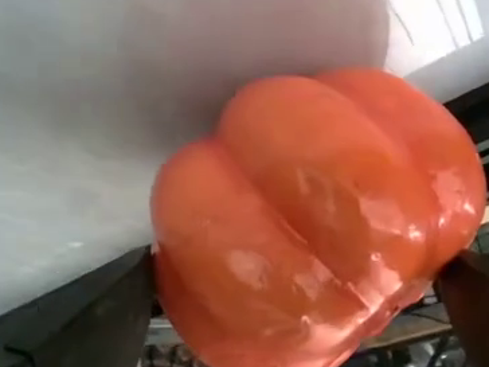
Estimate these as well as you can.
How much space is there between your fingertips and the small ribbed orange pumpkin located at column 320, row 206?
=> 0.029m.
